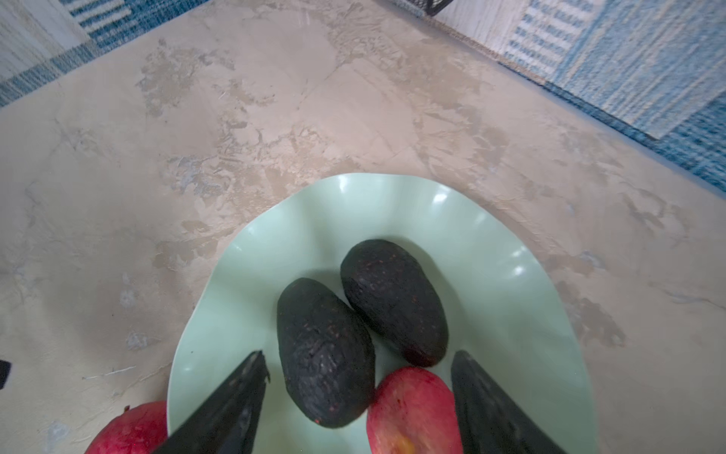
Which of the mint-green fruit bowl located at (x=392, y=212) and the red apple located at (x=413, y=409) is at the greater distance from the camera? mint-green fruit bowl
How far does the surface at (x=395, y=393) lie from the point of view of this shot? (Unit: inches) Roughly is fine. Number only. 6
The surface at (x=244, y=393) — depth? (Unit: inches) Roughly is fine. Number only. 3
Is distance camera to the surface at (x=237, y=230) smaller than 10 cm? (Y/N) N
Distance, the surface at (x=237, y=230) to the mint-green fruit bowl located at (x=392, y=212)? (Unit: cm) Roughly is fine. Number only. 15
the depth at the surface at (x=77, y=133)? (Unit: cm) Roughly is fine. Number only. 30
